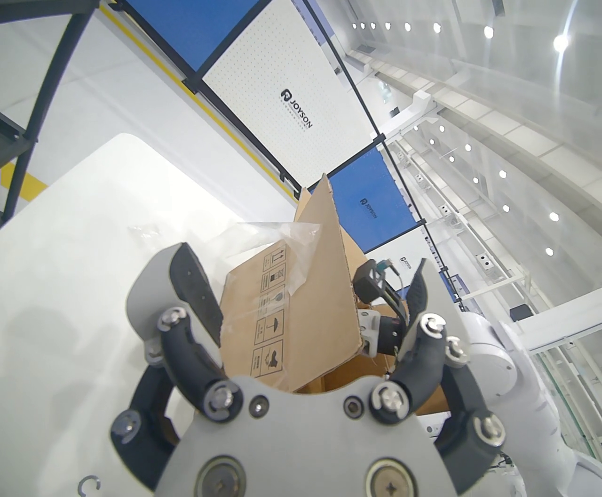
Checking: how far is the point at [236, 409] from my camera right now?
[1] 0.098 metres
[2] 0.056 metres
2
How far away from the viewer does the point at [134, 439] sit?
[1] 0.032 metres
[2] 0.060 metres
2
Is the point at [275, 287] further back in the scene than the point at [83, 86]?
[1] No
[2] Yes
1
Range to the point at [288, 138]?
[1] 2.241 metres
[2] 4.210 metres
1
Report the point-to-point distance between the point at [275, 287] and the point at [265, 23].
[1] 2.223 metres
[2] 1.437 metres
1
